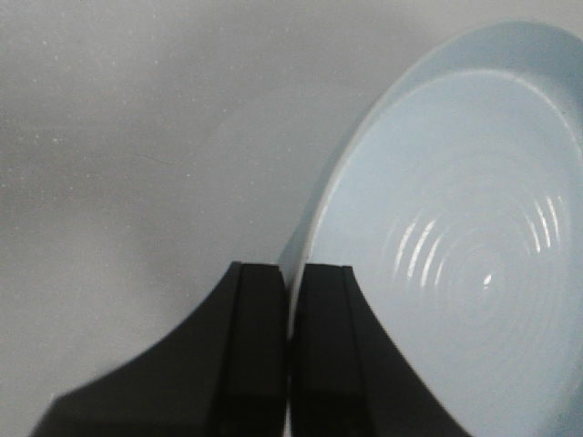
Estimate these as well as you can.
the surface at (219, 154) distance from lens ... 18.1 cm
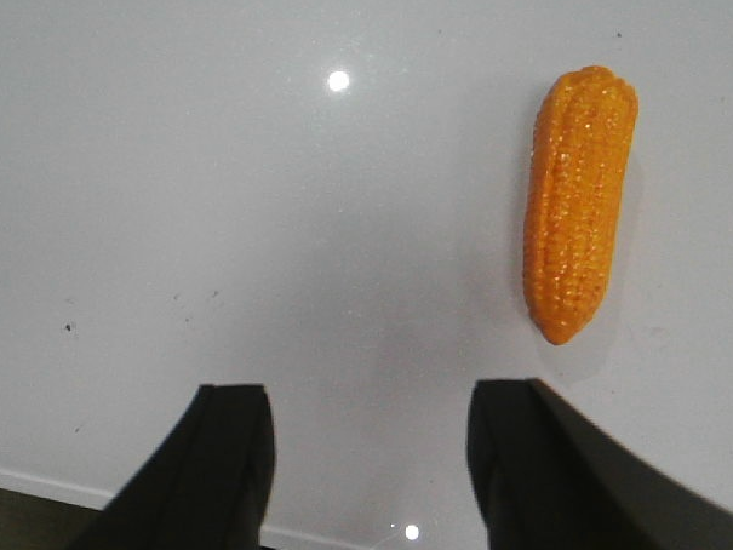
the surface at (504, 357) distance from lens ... 30.2 cm
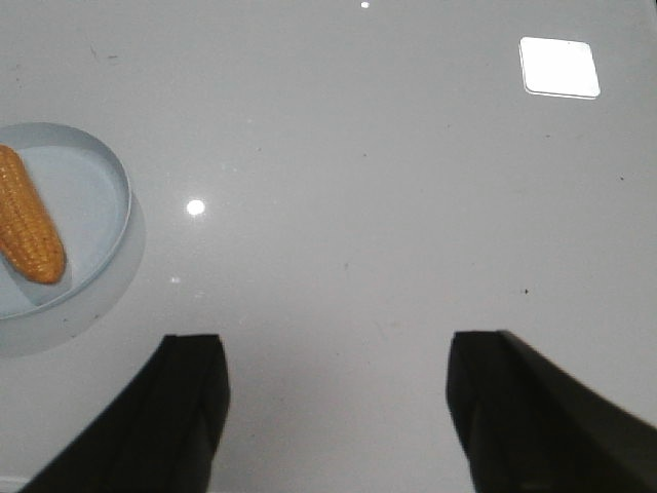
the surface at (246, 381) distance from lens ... 37.3 cm
